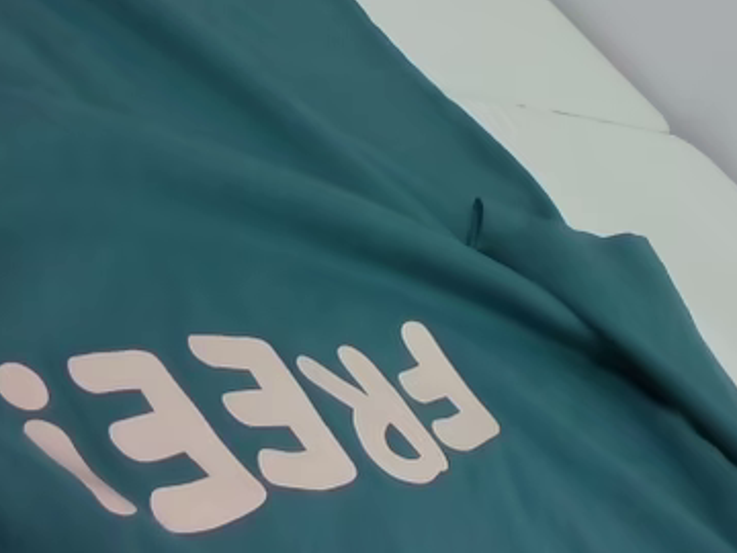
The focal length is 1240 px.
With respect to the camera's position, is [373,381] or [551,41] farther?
[551,41]

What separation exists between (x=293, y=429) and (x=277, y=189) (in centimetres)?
10.3

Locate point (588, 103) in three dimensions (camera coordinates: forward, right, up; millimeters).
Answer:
(771, 137, 108)

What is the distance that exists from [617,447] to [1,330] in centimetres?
22.4

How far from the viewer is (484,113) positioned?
0.633m

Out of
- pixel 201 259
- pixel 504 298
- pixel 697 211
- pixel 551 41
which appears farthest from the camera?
pixel 551 41

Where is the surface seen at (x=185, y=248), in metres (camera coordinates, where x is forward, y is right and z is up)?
(0.365, -0.053, 0.008)

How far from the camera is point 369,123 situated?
0.520 metres

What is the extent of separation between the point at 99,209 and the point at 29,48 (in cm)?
7.8

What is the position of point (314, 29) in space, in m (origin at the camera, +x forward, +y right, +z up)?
(0.563, -0.025, 0.112)

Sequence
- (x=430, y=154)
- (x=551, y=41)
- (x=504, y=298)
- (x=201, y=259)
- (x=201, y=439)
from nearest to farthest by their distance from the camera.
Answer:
(x=201, y=439) → (x=201, y=259) → (x=504, y=298) → (x=430, y=154) → (x=551, y=41)

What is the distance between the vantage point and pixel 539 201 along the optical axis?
0.562 meters

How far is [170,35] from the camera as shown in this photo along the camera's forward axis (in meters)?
0.453

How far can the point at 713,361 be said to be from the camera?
48.8 cm

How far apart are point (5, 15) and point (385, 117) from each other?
18.1 cm

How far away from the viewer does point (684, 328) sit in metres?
0.490

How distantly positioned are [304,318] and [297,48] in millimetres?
193

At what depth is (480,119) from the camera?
62.2 centimetres

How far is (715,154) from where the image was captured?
2.811 ft

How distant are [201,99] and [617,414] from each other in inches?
7.34

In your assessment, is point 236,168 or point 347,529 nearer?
point 347,529

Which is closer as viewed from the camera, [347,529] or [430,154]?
[347,529]

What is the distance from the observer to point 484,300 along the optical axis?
1.467ft
